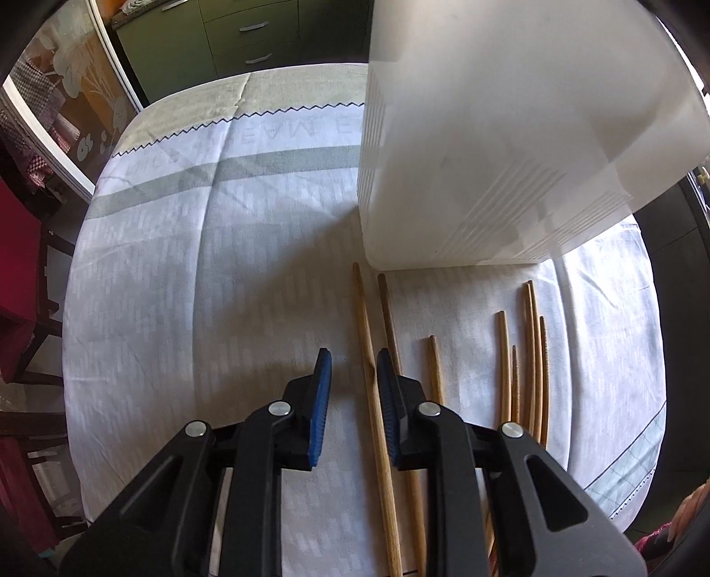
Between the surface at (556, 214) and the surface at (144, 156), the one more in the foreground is the surface at (556, 214).
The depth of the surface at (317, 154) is 17.2 centimetres.
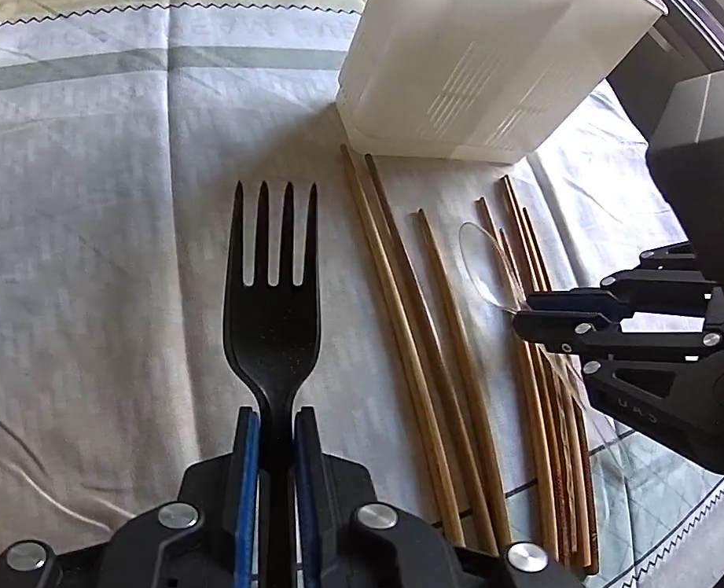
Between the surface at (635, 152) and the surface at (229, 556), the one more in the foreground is the surface at (229, 556).
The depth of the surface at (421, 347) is 23.7 centimetres.
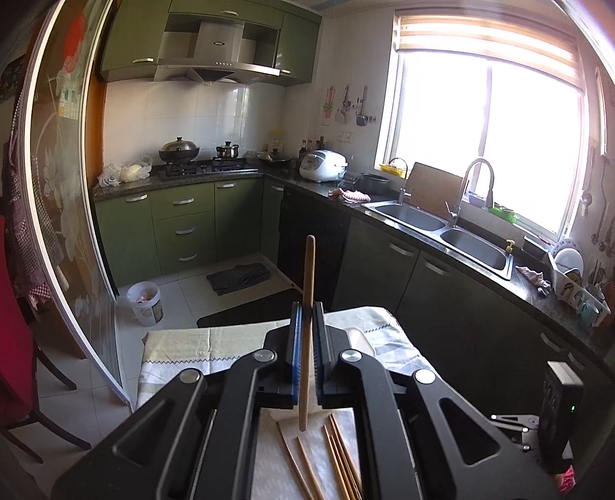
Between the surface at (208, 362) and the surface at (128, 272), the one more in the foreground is the surface at (208, 362).
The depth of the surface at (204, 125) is 171.7 centimetres.
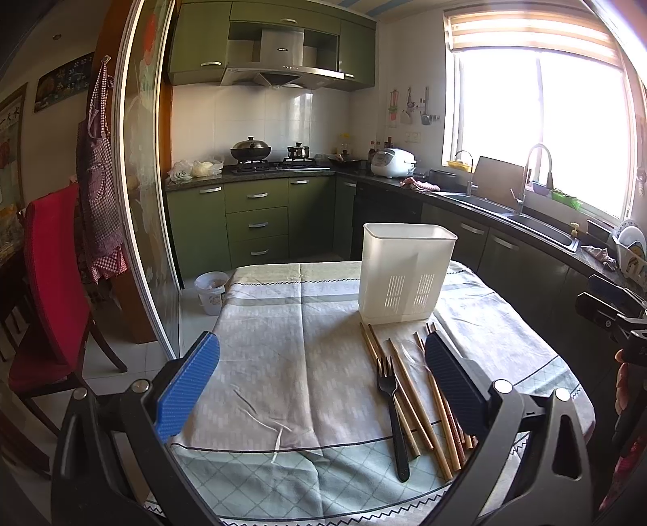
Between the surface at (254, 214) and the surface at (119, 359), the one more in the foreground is the surface at (119, 359).
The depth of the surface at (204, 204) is 152.1 centimetres.
